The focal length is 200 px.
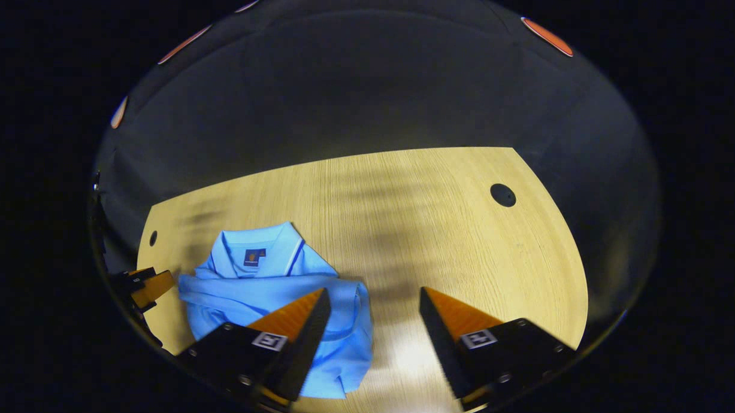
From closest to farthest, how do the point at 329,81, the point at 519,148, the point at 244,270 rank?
the point at 329,81, the point at 244,270, the point at 519,148

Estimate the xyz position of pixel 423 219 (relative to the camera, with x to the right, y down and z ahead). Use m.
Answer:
(0.083, 0.022, 0.275)

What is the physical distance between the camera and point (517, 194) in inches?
11.55

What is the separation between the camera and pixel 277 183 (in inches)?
13.52

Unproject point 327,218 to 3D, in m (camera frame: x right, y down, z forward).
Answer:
(-0.061, 0.020, 0.288)

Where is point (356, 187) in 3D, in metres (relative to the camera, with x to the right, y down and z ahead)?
(-0.018, -0.036, 0.324)

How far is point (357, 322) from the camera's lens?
0.590 ft

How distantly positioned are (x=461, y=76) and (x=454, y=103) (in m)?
0.061

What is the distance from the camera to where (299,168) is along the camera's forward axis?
365 mm

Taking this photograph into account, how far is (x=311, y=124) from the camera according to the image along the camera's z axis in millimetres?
273

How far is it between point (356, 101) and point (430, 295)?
0.937 ft

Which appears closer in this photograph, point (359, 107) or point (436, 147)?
point (359, 107)

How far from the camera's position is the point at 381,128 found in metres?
0.305

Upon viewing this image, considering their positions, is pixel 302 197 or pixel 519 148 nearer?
pixel 302 197

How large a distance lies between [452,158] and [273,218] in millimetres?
363

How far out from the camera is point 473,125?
1.016ft

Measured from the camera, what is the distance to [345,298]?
0.640ft

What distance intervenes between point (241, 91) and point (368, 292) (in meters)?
0.350

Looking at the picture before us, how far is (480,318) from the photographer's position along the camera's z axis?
3.20 inches

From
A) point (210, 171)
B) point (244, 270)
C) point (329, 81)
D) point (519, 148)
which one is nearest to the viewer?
point (329, 81)

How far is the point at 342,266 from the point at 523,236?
29.3cm

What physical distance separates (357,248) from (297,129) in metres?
0.232
